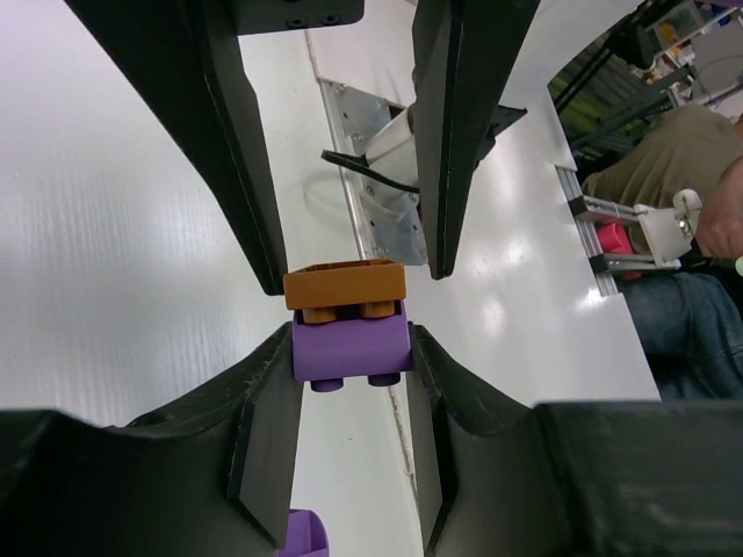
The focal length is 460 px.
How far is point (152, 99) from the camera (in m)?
0.090
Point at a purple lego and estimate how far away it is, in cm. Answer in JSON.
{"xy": [333, 351], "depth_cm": 12.1}
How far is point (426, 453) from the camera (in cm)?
9.6
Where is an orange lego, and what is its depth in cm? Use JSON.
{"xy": [369, 283], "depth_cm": 12.0}
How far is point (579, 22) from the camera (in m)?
0.282
